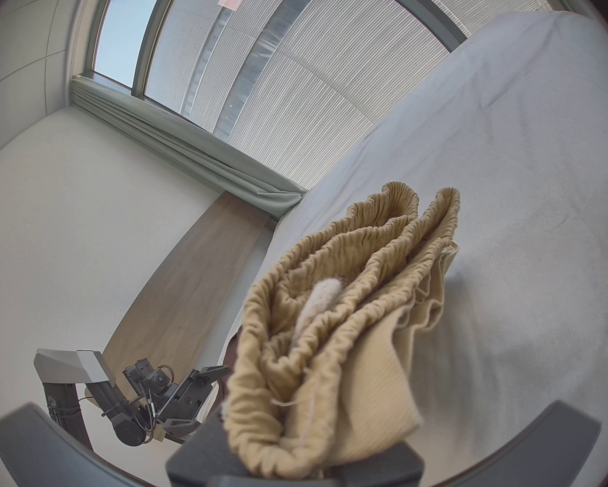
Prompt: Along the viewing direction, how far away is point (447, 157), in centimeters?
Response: I'd say 30.4 centimeters.

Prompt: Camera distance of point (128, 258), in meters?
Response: I'd estimate 0.769 meters.

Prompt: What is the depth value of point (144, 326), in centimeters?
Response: It's about 65.0 centimeters away.

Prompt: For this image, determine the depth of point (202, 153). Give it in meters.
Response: It's roughly 1.129 meters from the lens.

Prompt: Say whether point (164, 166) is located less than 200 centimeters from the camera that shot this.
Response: yep

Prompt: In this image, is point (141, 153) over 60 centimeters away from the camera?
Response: yep

